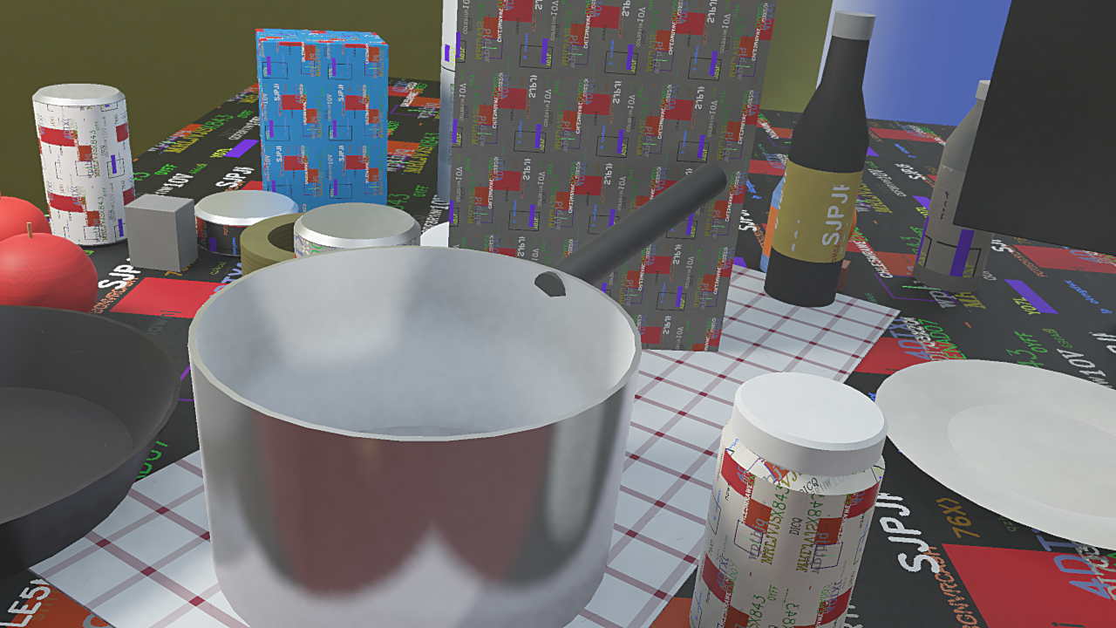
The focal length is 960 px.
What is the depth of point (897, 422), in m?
0.60
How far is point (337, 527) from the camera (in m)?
0.36
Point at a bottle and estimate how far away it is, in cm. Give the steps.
Location: (823, 174)
Edges: (794, 304), (858, 12)
Size in pixels = √((858 - 794)² + (304 - 12)²) = 299 px
Real size ≈ 23.2 cm
Distance = focal length × real size / size in pixels = 960 × 23.2 / 299 = 74.5 cm
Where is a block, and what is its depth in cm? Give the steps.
Location: (161, 233)
Edges: (158, 195), (164, 269)
Size in pixels = √((164 - 158)² + (269 - 195)²) = 74 px
Real size ≈ 5.8 cm
Distance = focal length × real size / size in pixels = 960 × 5.8 / 74 = 75.2 cm
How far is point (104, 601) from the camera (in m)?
0.42
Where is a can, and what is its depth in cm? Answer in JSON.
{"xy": [234, 216], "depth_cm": 77.7}
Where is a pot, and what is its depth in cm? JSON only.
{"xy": [421, 373], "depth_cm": 55.1}
